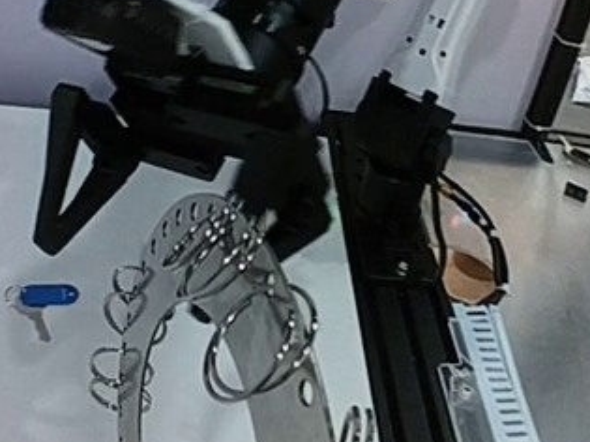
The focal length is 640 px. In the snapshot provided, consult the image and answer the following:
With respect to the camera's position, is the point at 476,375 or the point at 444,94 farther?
the point at 444,94

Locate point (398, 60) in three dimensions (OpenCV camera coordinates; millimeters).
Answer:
(92, -142, 556)

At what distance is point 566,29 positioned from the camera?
742mm

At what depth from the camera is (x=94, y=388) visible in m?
0.44

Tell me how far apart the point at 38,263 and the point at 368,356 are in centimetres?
29.1

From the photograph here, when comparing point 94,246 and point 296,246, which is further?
point 94,246

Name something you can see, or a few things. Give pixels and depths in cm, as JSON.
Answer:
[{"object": "blue-tagged key", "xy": [45, 296], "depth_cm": 49.9}]

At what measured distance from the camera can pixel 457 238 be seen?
64.3 cm

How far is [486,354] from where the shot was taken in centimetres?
52.3

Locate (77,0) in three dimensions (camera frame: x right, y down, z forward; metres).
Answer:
(-0.078, -0.077, 0.211)

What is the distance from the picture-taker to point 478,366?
1.683 ft

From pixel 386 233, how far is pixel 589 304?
216 millimetres

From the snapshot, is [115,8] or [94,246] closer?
[115,8]

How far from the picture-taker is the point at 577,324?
565 mm

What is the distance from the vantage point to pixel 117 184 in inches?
13.26

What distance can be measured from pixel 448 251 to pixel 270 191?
400mm

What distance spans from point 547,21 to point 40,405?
2.337 feet

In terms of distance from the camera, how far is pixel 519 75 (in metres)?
0.80
